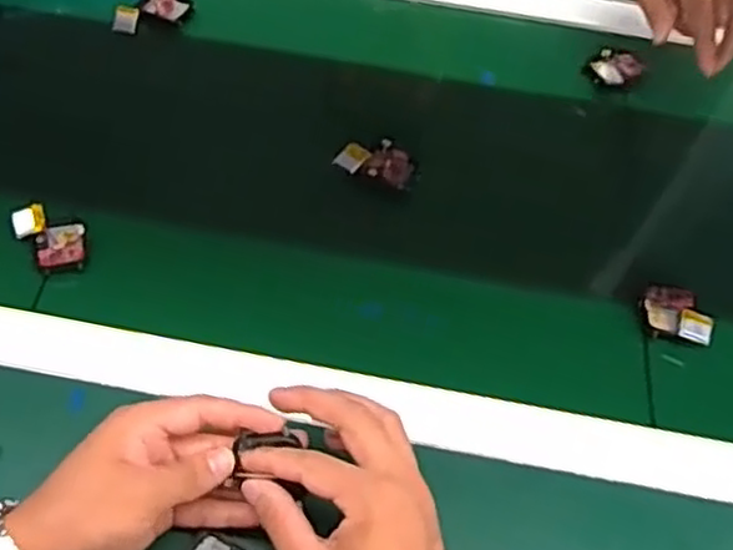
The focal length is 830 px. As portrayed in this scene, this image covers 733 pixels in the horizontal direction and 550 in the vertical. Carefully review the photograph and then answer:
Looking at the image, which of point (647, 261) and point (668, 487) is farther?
point (647, 261)

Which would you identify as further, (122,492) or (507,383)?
(507,383)

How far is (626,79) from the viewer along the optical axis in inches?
28.04

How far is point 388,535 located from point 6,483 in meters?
0.232

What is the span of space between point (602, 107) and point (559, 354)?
24.5 centimetres

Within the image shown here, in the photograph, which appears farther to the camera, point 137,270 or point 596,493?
point 137,270

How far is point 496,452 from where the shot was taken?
0.517m

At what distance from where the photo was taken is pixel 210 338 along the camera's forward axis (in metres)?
0.628

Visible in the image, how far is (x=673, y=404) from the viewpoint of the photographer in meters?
0.555

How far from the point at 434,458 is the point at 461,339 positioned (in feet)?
0.464

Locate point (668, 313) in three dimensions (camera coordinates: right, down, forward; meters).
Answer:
(0.202, 0.028, 0.587)

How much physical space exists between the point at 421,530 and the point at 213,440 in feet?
0.392

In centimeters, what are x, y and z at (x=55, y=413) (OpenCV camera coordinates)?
(-18.9, 8.4, 48.0)

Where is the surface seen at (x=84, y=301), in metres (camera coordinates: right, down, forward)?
(-0.206, 0.019, 0.583)

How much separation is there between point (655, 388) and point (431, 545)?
0.768 feet

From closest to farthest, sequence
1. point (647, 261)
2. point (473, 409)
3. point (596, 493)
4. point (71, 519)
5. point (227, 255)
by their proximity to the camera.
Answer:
point (71, 519), point (596, 493), point (473, 409), point (227, 255), point (647, 261)

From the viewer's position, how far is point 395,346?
640 mm

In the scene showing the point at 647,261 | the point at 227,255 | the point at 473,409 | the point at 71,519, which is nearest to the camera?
the point at 71,519

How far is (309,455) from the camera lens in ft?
1.323

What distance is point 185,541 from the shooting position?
1.455 feet

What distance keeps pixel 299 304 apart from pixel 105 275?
5.90 inches

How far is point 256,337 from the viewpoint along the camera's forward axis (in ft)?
2.081

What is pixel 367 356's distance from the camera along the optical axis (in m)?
0.642
